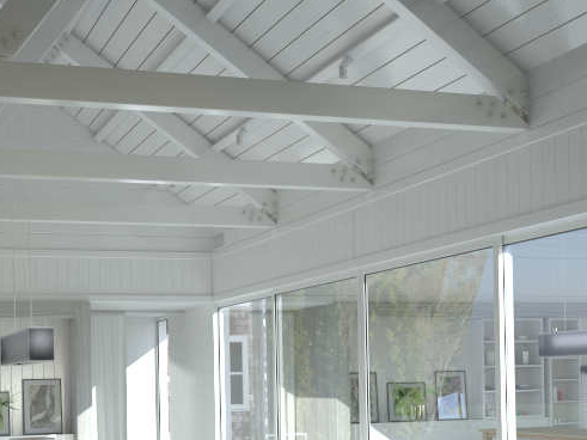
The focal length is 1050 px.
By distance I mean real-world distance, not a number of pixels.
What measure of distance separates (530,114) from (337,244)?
3144mm

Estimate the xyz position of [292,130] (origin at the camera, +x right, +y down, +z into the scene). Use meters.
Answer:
(-0.02, -0.83, 10.31)

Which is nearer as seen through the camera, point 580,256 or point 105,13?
point 580,256

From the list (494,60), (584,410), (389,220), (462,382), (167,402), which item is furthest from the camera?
(167,402)

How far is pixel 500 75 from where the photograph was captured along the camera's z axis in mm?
7467

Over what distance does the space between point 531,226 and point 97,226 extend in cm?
716

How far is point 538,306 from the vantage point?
739 centimetres

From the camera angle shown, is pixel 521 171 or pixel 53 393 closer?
pixel 521 171

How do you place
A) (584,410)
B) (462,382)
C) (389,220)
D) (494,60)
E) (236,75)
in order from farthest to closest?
(236,75) → (389,220) → (462,382) → (494,60) → (584,410)

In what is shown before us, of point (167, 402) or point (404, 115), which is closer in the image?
point (404, 115)

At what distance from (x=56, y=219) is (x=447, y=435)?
475cm

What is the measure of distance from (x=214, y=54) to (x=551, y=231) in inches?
136

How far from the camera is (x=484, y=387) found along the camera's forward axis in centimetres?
785

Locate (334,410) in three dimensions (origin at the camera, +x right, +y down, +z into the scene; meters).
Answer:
(0.40, 1.86, 10.24)

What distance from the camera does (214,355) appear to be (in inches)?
537

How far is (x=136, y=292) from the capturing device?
13.4m

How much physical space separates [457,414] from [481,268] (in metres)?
1.15

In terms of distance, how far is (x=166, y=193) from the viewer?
13.7 m

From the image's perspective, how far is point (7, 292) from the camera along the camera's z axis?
1273cm

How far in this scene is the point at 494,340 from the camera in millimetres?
7776

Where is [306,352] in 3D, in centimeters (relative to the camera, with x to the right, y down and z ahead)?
(14, 137, 1091)

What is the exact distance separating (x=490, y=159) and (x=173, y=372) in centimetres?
850

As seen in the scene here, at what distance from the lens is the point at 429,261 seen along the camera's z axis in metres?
8.69
